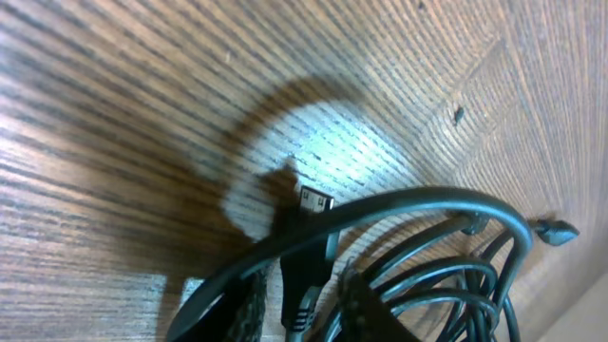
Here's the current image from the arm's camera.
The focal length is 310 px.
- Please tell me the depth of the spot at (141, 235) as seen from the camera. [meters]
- About 0.070m
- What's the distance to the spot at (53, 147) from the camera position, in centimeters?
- About 5.3cm
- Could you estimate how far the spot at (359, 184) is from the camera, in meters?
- About 0.099m
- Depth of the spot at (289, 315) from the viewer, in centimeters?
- About 9.1cm
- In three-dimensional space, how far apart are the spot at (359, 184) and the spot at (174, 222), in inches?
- About 2.2in
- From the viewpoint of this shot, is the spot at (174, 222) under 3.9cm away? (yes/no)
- No
